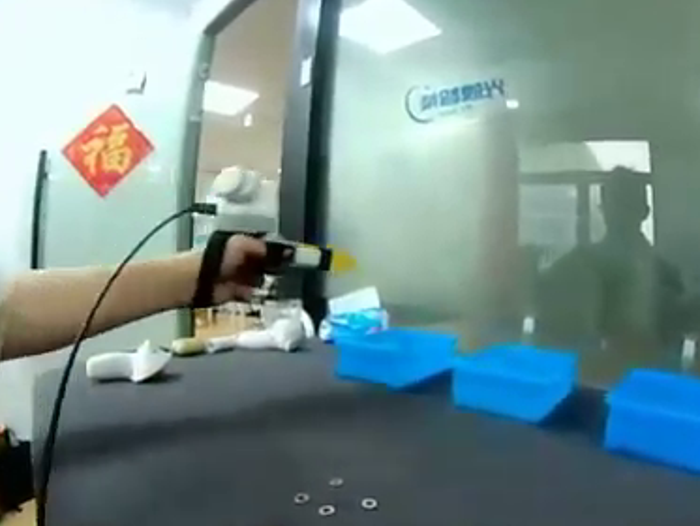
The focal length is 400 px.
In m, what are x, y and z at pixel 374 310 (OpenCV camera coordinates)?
(0.050, 0.097, 0.805)

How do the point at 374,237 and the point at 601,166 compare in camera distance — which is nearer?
the point at 601,166

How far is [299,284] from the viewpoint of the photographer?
3.384 feet

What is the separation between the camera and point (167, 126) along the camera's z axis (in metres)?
1.713

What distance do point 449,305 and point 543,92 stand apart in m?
0.460

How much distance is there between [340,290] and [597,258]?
620 millimetres

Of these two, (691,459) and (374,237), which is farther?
(374,237)

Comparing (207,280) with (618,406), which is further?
(207,280)

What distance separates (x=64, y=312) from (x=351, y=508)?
31.6cm

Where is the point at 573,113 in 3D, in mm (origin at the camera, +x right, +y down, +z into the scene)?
(376, -284, 586)

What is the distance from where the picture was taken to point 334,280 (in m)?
1.021

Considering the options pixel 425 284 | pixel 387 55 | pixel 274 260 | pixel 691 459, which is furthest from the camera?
pixel 387 55

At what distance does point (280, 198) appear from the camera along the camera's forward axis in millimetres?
1097

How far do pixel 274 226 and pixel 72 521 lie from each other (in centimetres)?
34.6

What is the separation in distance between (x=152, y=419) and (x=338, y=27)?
112.8 centimetres

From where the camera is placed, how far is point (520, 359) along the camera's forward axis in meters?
0.491

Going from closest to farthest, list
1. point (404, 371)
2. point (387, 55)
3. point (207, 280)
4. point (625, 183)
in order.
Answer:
1. point (207, 280)
2. point (404, 371)
3. point (625, 183)
4. point (387, 55)

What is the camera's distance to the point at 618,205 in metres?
0.533

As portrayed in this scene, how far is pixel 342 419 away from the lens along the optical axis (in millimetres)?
377

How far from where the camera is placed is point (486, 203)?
713 millimetres

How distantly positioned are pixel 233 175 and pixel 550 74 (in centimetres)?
58.7

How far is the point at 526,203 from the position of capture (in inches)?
25.83

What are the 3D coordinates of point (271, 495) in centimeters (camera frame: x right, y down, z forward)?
(-5.5, 15.1, 22.8)
